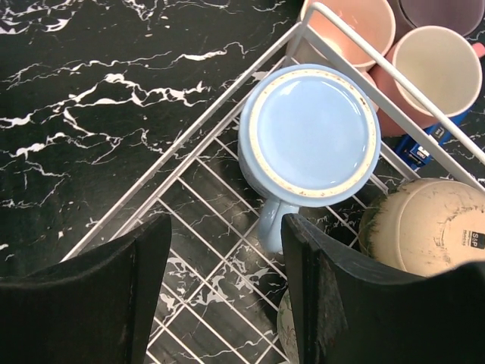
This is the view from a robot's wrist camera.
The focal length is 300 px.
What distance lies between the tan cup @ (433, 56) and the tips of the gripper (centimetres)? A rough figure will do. approx. 25cm
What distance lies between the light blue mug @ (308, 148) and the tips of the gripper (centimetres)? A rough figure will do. approx. 9cm
